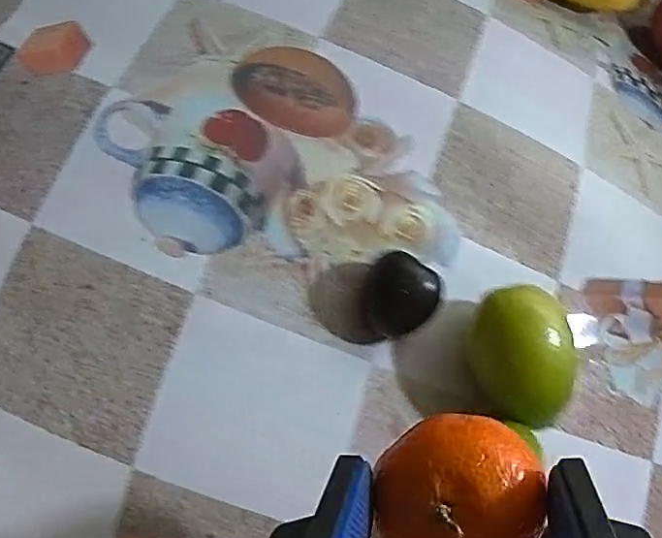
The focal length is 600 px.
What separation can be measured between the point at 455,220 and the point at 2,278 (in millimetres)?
175

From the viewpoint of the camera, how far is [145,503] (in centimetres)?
17.6

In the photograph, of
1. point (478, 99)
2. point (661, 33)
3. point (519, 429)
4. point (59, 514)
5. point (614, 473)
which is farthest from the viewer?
point (661, 33)

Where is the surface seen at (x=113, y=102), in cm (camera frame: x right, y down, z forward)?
(-8.8, -6.5, 21.9)

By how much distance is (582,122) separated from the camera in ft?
0.893

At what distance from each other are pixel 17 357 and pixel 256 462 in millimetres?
89

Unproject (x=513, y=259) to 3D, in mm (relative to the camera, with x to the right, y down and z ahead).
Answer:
(75, -4, 238)

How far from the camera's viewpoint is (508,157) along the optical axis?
0.254m

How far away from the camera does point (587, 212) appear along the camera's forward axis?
10.05 inches

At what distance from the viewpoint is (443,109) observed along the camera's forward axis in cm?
25.3

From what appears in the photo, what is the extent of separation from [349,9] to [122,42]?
103 millimetres

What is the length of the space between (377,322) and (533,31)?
0.189 meters

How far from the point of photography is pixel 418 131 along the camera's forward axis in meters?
0.246

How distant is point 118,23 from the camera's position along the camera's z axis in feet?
0.754

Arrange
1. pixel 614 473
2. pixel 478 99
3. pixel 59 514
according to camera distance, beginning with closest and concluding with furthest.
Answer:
pixel 59 514
pixel 614 473
pixel 478 99

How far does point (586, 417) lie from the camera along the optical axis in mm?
223

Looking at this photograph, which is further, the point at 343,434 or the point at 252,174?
the point at 252,174

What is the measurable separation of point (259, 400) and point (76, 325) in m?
0.068

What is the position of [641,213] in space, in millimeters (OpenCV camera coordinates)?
(151, -30, 265)

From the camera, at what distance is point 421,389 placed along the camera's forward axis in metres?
0.211

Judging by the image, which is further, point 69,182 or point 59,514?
point 69,182

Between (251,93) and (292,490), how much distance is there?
0.152m

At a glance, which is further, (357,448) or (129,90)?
(129,90)
